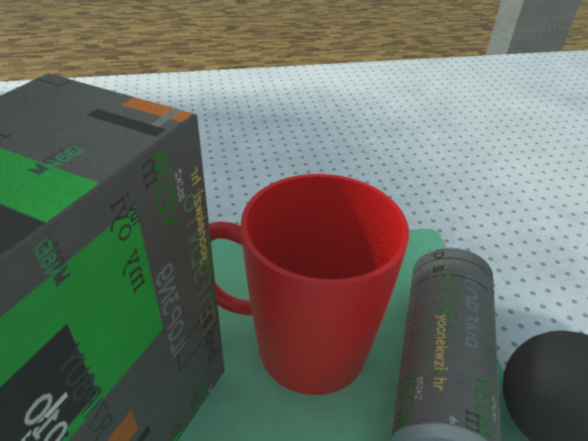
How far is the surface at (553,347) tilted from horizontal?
36 degrees.
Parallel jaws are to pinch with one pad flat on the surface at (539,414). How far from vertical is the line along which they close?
75 degrees.
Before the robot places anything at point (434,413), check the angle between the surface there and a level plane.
23 degrees.
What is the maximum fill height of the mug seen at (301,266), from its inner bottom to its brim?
11 cm.
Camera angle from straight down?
50 degrees.
